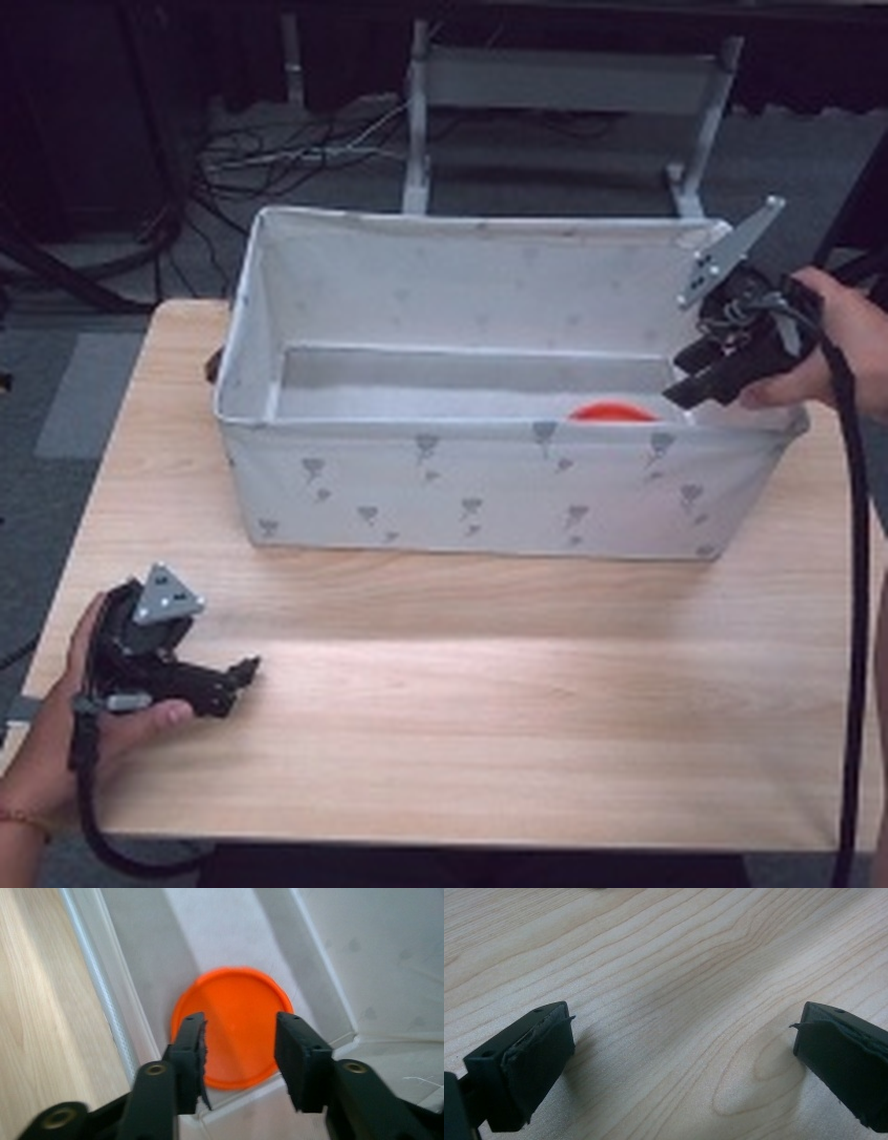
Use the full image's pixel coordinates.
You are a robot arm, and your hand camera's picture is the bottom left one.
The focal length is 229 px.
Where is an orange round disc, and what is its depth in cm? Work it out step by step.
Position in the image: (233, 1023)
Opposite edges: (211, 1086), (246, 965)
Size in pixels = √((246 - 211)² + (1086 - 965)²) = 126 px
True size ≈ 15.8 cm
Distance from the camera = focal length · true size / size in pixels = 229 · 15.8 / 126 = 28.7 cm
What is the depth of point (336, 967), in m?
0.325
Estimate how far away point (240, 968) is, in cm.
29.0
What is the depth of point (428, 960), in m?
0.219
